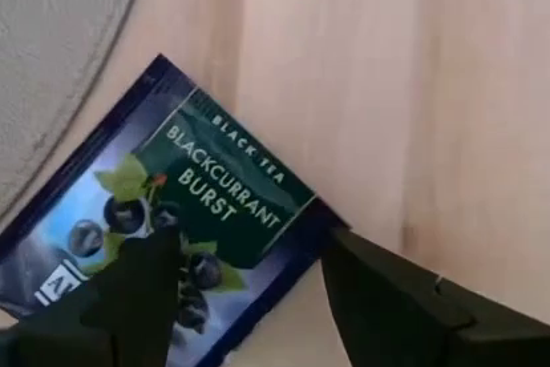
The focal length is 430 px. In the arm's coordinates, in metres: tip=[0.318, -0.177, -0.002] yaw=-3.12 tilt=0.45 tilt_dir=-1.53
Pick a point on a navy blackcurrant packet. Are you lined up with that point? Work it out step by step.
Navy blackcurrant packet: pixel (207, 202)
Where the gripper would land: (252, 247)
Gap right in the picture ≈ -0.012 m
Gap up in the picture ≈ 0.011 m
Picture right, in the arm's axes = (cos(yaw), sin(yaw)) = (cos(-3.12), sin(-3.12)) = (-1.000, -0.022)
Picture up, in the arm's axes = (-sin(yaw), cos(yaw)) = (0.022, -1.000)
Move = gap right × picture right + gap up × picture up = -0.012 × (-1.000, -0.022) + 0.011 × (0.022, -1.000) = (0.012, -0.011) m
Target = tip + move = (0.318, -0.177) + (0.012, -0.011) = (0.330, -0.188) m
Distance to move = √(0.012² + (-0.011)²) = 0.016 m
Lined up (within 0.02 m)? 0.016 < 0.02, so yes
